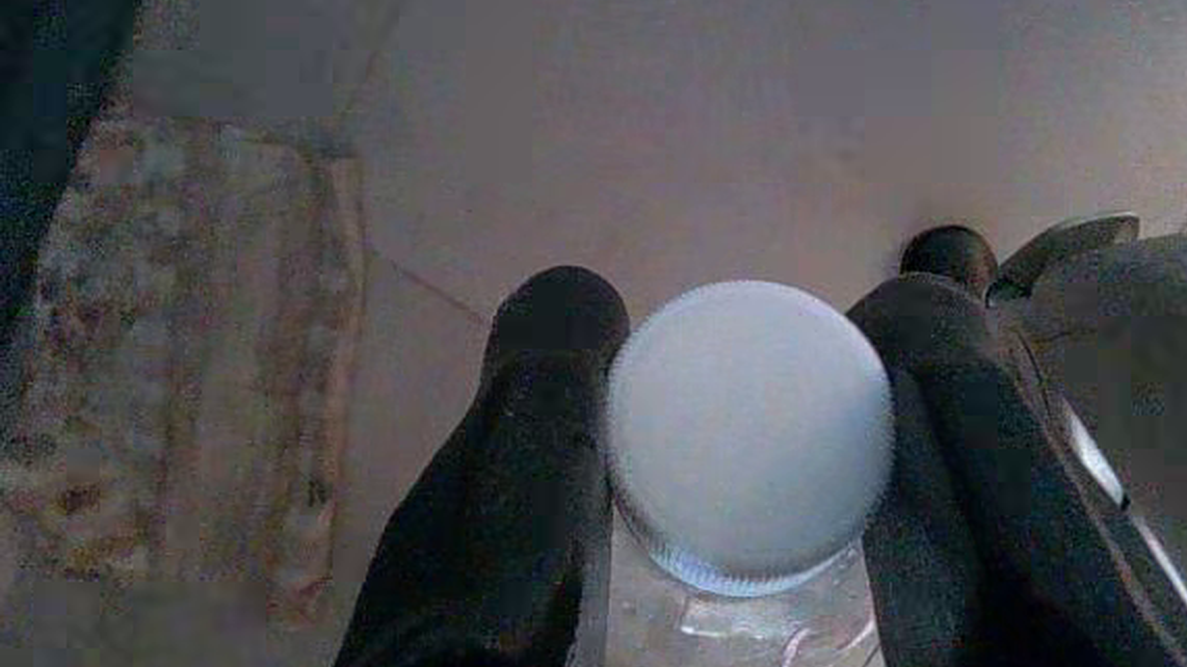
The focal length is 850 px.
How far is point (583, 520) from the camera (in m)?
0.063
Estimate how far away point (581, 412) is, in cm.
7.3
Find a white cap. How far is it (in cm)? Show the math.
Position in the image: (751, 395)
Edges: (750, 281), (750, 595)
Apparent span = 595 - 281 = 314 px
True span ≈ 2.9 cm
Depth = focal length × true span / apparent span = 850 × 2.9 / 314 = 7.9 cm
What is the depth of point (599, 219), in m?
0.625
